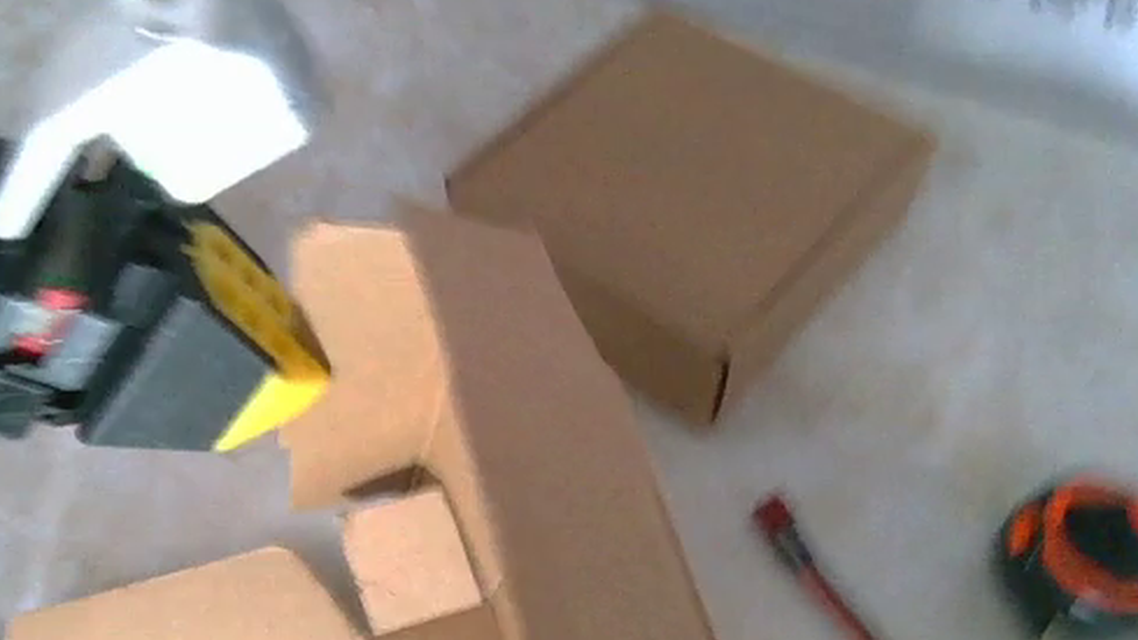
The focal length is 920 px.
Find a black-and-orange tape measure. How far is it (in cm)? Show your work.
Location: (1090, 550)
Edge pixels: (1090, 480), (1094, 631)
Span in the image = sqrt((1094 - 1090)^2 + (631 - 480)^2) = 151 px
True span: about 5.3 cm
Depth = focal length * true span / span in the image = 920 * 5.3 / 151 = 32.3 cm
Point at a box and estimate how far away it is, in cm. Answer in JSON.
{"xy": [701, 189], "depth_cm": 38.7}
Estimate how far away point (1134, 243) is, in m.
0.409
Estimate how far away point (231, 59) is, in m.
0.185
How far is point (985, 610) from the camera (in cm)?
33.6
